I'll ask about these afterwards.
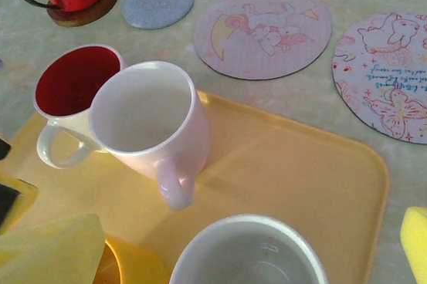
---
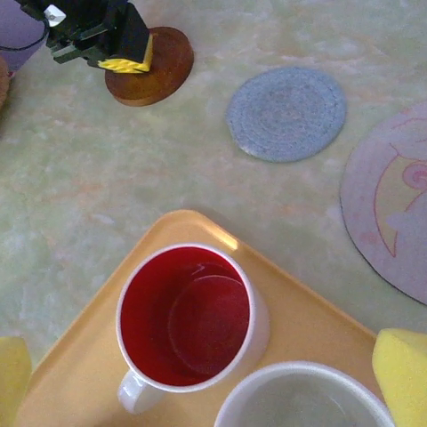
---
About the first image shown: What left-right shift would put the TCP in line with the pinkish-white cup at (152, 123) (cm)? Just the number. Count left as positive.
9.2
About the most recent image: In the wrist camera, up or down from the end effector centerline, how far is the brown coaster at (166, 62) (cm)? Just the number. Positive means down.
-6.4
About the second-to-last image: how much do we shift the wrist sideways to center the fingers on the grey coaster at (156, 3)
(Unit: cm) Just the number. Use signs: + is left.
13.4
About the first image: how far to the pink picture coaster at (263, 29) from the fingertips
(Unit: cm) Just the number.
33.0
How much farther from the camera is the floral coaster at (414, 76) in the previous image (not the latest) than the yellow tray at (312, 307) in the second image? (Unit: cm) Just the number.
7.6
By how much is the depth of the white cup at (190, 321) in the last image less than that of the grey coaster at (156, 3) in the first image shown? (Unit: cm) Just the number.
17.2
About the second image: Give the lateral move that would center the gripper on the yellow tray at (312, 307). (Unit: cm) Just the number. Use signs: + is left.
-8.4
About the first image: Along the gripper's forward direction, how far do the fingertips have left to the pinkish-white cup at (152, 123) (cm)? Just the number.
18.5
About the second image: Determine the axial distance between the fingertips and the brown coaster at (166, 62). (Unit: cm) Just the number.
35.3
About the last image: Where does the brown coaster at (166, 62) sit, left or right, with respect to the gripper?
left
